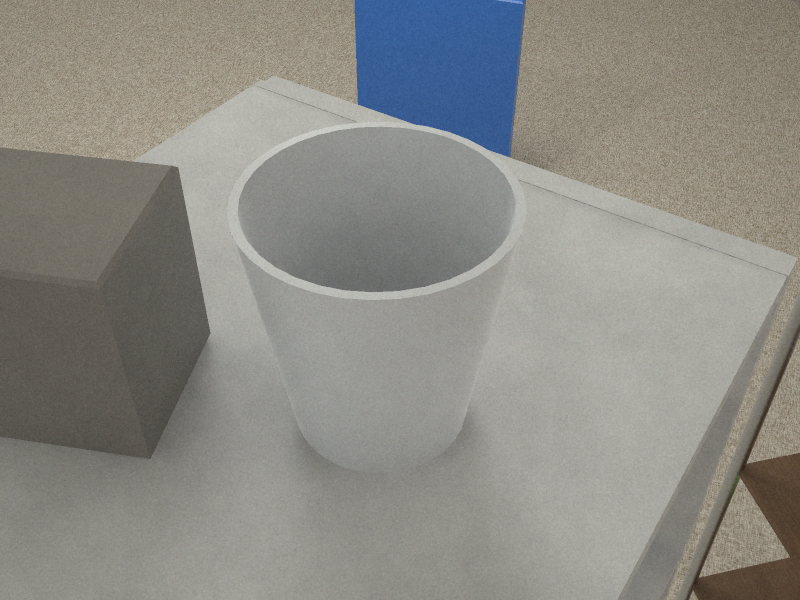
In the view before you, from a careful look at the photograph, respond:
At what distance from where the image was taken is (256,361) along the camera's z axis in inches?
13.17

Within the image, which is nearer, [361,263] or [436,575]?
[436,575]

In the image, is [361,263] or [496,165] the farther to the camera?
[361,263]

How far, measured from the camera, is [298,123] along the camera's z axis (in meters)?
0.458

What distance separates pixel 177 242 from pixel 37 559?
107mm

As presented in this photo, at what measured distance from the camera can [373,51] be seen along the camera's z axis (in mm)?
2418

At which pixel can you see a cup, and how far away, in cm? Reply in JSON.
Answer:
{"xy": [378, 236], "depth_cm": 31.1}

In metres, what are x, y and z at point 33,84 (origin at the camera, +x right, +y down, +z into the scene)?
(-1.233, -0.725, 3.040)

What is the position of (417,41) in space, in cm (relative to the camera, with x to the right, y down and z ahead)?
(4.6, -67.4, 235.5)

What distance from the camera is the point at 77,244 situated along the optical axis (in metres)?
0.261

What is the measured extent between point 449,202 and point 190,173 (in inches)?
6.91

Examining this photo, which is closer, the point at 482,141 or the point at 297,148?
the point at 297,148

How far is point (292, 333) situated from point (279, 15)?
3.392 meters

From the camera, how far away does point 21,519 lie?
28.4 cm

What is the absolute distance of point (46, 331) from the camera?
0.869 feet

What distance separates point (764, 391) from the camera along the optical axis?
1067mm

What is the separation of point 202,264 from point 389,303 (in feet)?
0.549

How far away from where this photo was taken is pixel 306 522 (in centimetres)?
28.3
